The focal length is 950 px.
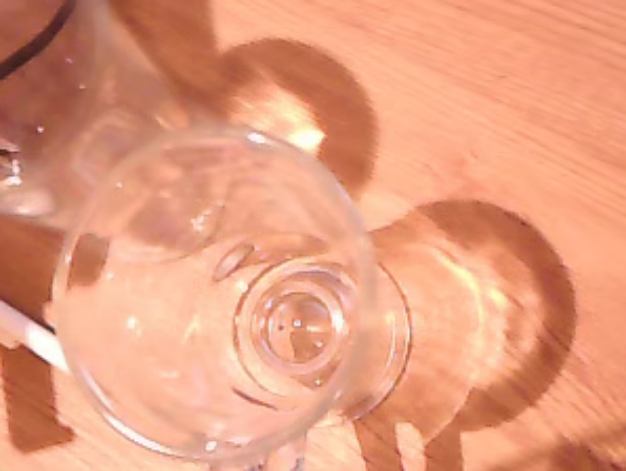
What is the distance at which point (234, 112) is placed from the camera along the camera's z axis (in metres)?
0.301

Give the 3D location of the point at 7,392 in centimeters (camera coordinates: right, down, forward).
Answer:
(-9.8, 5.0, 30.1)

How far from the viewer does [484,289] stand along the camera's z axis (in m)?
0.278

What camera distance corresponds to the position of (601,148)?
10.99 inches

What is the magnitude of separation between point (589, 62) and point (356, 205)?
0.253 feet

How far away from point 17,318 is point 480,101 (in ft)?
0.513

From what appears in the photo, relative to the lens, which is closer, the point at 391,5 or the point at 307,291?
the point at 307,291

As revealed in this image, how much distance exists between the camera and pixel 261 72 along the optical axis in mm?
302

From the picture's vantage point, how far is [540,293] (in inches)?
10.83

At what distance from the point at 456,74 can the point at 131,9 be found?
10.6 centimetres

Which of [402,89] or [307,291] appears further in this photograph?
[402,89]

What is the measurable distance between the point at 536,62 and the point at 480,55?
1.6 cm

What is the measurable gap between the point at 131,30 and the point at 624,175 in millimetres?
158

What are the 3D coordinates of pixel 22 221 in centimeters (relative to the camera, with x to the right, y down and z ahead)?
(-9.4, -0.4, 30.9)

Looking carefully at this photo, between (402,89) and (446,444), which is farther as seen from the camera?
(402,89)

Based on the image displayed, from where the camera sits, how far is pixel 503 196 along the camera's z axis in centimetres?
28.2

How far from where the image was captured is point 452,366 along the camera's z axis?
0.906 ft

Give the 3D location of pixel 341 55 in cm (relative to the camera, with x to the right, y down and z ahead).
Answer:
(0.8, -5.4, 29.8)

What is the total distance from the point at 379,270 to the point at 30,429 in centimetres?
12.2

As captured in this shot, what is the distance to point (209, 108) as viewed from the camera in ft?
0.995

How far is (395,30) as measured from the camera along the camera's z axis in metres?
0.296
